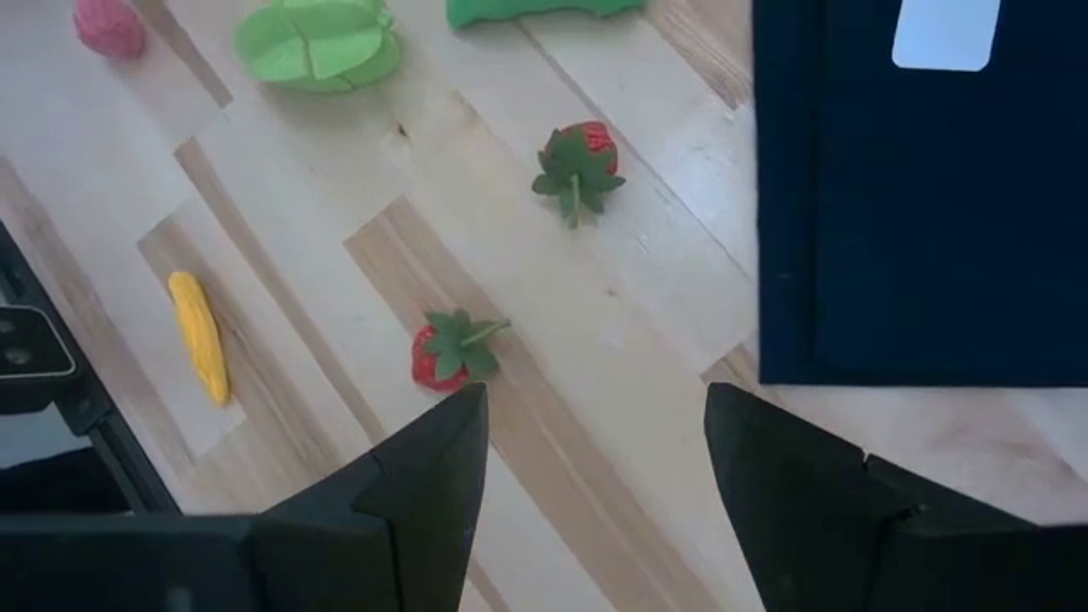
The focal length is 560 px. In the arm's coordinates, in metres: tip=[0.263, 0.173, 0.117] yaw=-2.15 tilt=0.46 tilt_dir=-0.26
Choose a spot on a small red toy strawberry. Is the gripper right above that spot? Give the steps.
Small red toy strawberry: pixel (580, 160)
Spot straight below the gripper: (617, 375)
Offset right in the picture ≈ -0.014 m
Offset up in the picture ≈ 0.087 m
Picture right, in the arm's axes = (cos(yaw), sin(yaw)) = (cos(-2.15), sin(-2.15)) = (-0.547, -0.837)
Picture up, in the arm's axes = (-sin(yaw), cos(yaw)) = (0.837, -0.547)
Move = offset right × picture right + offset up × picture up = -0.014 × (-0.547, -0.837) + 0.087 × (0.837, -0.547) = (0.080, -0.036) m
New position = tip + move = (0.263, 0.173) + (0.080, -0.036) = (0.343, 0.137) m
Distance to move = √(0.080² + (-0.036)²) = 0.088 m
Lined up (within 0.02 m)? 0.088 ≥ 0.02, so no
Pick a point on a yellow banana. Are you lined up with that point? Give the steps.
Yellow banana: pixel (194, 315)
Spot straight below the gripper: (617, 375)
Offset right in the picture ≈ -0.200 m
Offset up in the picture ≈ 0.026 m
Picture right, in the arm's axes = (cos(yaw), sin(yaw)) = (cos(-2.15), sin(-2.15)) = (-0.547, -0.837)
Picture up, in the arm's axes = (-sin(yaw), cos(yaw)) = (0.837, -0.547)
Move = offset right × picture right + offset up × picture up = -0.200 × (-0.547, -0.837) + 0.026 × (0.837, -0.547) = (0.131, 0.153) m
New position = tip + move = (0.263, 0.173) + (0.131, 0.153) = (0.394, 0.326) m
Distance to move = √(0.131² + 0.153²) = 0.201 m
Lined up (within 0.02 m)? 0.201 ≥ 0.02, so no
